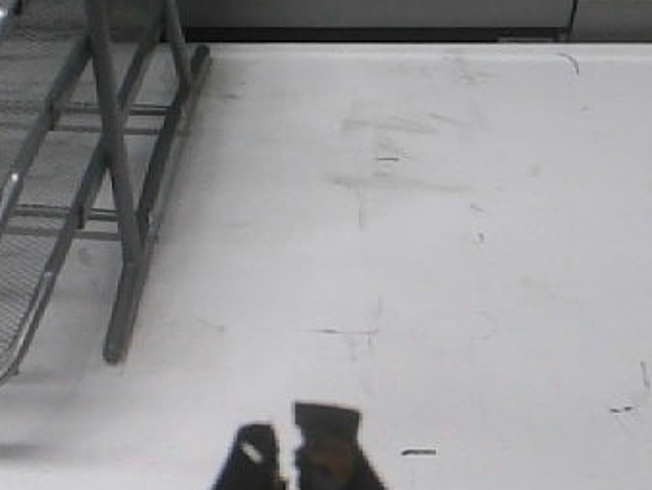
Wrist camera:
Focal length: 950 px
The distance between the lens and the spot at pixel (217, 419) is 44.4 cm.
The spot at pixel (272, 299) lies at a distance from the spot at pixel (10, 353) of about 14.6 cm.
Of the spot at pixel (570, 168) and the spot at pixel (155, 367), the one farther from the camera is the spot at pixel (570, 168).
